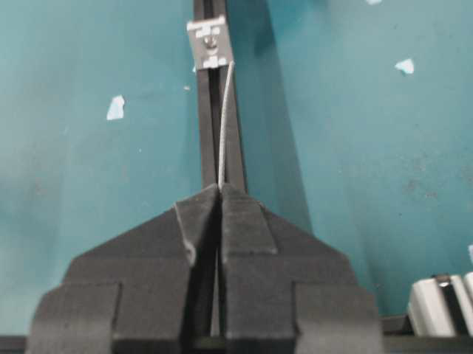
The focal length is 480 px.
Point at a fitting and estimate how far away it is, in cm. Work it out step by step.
Pixel: (211, 43)
Edge pixels: (191, 47), (229, 39)
Size in pixels = sqrt((229 - 191)^2 + (47 - 39)^2) = 39 px
Physical size ≈ 2.0 cm
Distance from the camera = focal length * physical size / size in pixels = 480 * 2.0 / 39 = 24.6 cm
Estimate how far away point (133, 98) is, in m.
0.305
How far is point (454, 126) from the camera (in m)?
0.258
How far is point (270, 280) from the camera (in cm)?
7.6
